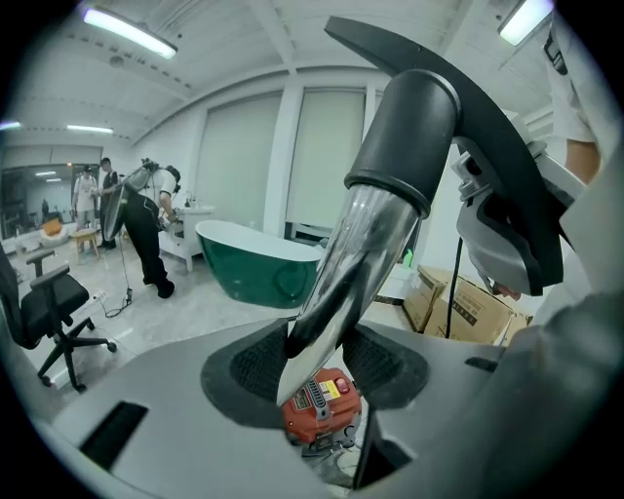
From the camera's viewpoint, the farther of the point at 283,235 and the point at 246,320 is the point at 283,235.
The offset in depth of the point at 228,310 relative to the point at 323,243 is -3 ft.
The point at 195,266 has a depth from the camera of 6 ft.
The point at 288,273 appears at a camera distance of 4 ft.
